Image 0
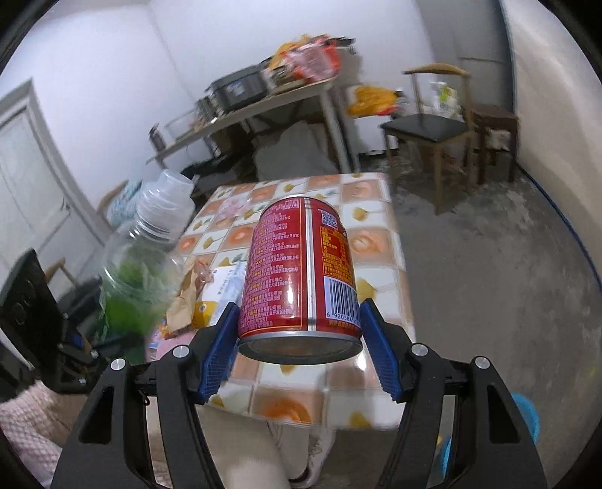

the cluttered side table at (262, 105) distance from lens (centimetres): 88.6
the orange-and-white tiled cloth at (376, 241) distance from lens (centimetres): 39.4
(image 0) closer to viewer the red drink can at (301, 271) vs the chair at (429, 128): red drink can
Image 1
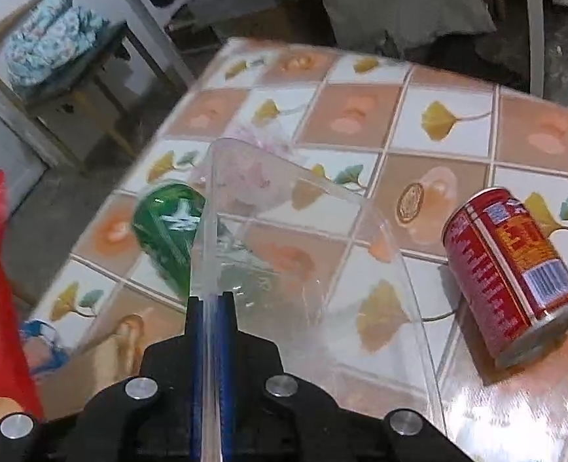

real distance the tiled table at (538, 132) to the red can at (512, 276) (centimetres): 18.5
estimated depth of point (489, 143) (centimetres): 31.4
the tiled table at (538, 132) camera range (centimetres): 29.8
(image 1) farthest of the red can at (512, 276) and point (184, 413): red can at (512, 276)
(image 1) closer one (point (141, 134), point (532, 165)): point (532, 165)
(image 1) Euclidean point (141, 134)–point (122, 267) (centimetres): 130.1
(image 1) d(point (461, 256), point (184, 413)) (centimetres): 19.5
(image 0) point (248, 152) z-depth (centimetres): 150.1
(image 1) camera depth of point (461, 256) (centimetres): 22.4
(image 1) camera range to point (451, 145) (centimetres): 32.9
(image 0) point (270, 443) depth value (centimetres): 27.8
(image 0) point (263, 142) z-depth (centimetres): 151.7
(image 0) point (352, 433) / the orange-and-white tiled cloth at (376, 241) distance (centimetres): 58.6
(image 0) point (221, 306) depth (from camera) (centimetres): 36.4
